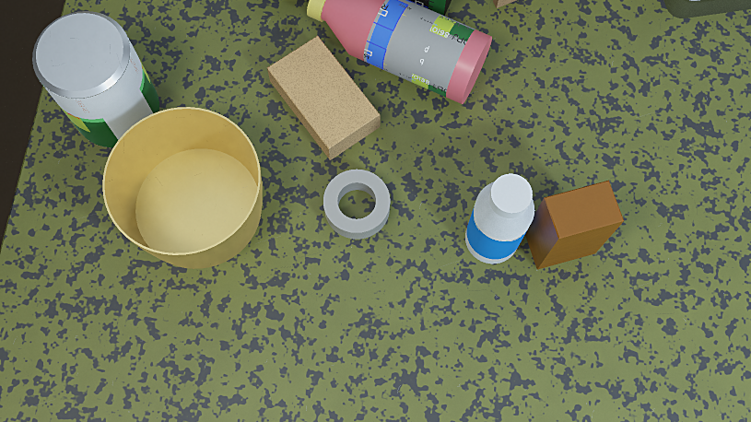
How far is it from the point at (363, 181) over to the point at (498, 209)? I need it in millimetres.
About 149 mm.
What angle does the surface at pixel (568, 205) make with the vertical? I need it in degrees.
About 90 degrees.
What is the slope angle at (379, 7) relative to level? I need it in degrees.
About 4 degrees.
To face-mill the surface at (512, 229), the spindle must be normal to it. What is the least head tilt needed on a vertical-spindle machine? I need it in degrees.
About 68 degrees.
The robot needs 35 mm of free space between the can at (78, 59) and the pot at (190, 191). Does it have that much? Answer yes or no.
No.
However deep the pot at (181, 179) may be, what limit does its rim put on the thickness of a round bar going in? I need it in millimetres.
About 118 mm.
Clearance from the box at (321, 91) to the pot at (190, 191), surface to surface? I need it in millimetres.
About 57 mm.
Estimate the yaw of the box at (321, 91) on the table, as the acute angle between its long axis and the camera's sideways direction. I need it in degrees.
About 54 degrees.
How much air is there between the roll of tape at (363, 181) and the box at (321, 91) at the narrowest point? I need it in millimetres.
About 21 mm.
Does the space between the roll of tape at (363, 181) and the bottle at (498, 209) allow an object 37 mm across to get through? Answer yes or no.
Yes.
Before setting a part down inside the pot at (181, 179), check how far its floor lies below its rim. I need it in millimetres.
About 68 mm.
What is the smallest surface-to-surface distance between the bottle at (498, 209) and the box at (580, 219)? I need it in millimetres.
About 5 mm.
